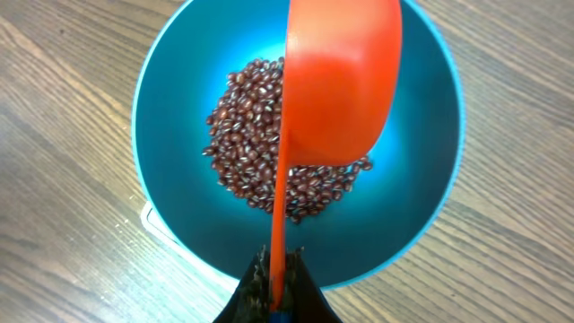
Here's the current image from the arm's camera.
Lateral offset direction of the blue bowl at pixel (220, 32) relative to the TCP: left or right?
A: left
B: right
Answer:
A
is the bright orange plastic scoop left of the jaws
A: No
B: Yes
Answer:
A
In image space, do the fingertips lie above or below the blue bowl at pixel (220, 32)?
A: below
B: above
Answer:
A
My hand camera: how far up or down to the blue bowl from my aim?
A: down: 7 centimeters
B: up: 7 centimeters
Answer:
B
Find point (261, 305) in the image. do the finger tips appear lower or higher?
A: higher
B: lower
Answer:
A
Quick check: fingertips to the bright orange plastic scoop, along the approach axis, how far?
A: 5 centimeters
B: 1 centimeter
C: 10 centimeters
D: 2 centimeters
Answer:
D
